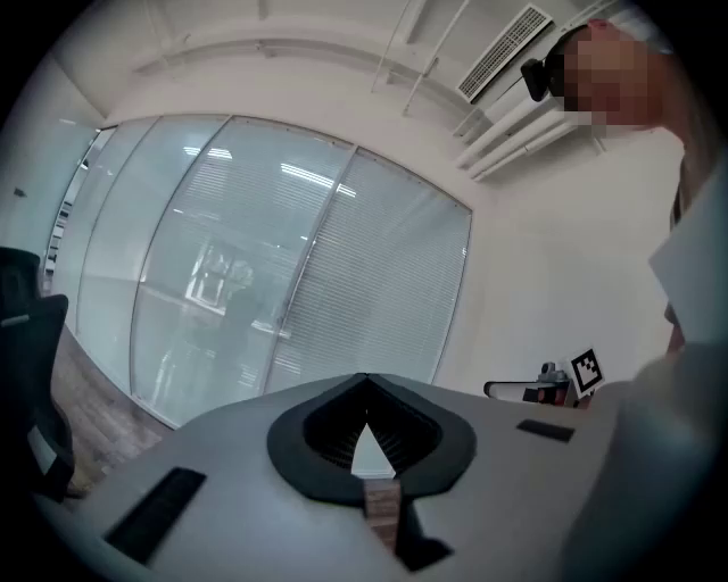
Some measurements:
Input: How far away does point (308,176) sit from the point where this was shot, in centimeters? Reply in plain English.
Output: From the lens, point (308,176) is about 98.7 cm away.
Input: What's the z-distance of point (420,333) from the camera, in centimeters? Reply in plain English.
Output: From the viewpoint of this photo, point (420,333) is 114.9 cm away.
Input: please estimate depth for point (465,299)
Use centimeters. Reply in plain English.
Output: The distance between the lens and point (465,299) is 122.3 cm.
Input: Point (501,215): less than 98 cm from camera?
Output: No.
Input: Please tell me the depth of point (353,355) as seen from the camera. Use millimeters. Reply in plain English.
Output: Seen from the camera, point (353,355) lies at a depth of 1029 mm.
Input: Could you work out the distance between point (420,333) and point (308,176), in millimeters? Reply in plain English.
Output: The actual distance between point (420,333) and point (308,176) is close to 1314 mm.
